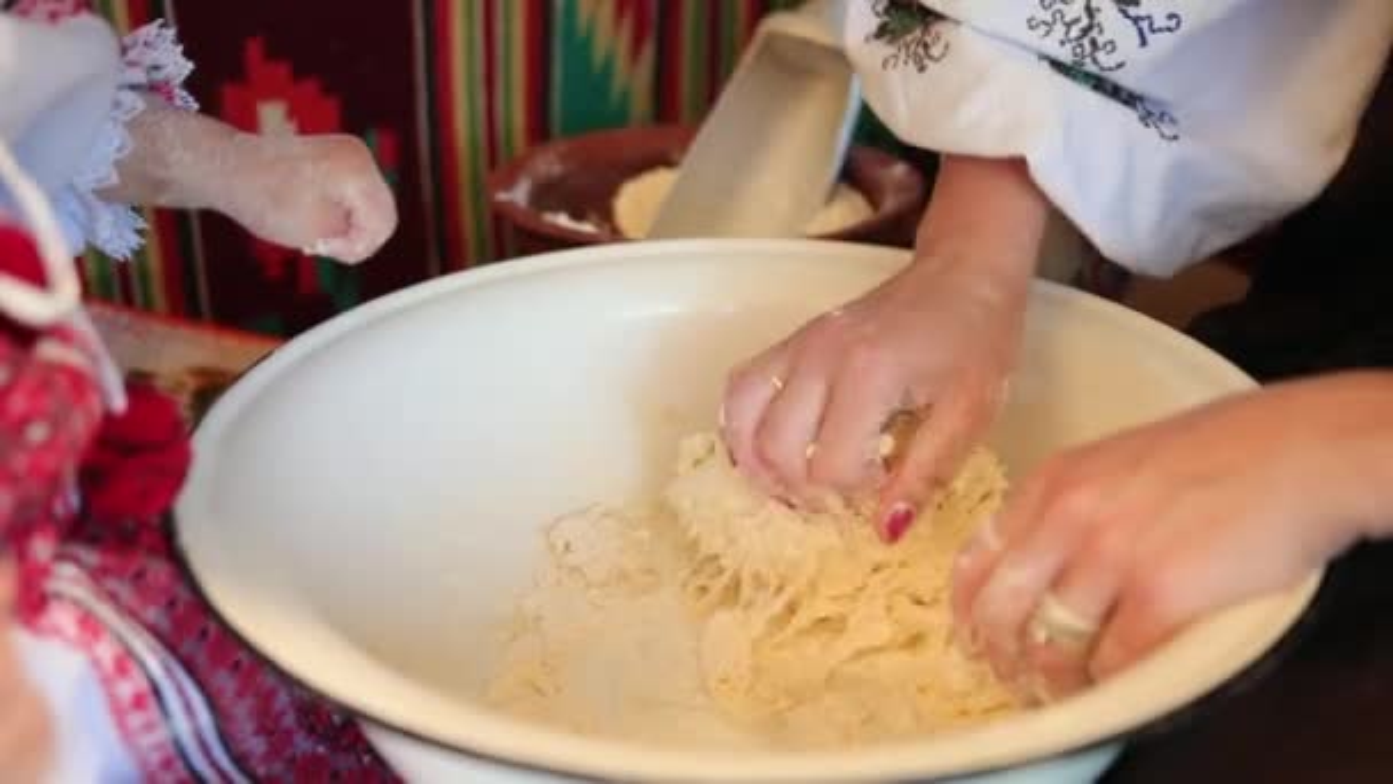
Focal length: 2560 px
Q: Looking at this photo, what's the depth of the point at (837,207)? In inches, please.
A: Roughly 57.0 in from the viewpoint.
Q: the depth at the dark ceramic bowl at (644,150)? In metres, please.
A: The dark ceramic bowl at (644,150) sits about 1.524 m away.
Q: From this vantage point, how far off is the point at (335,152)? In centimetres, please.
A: Close to 96.0 cm.
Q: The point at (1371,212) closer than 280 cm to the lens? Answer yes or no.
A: Yes.
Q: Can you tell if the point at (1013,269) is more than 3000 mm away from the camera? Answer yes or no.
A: No.
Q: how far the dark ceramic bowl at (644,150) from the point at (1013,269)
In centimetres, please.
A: roughly 52.8 cm
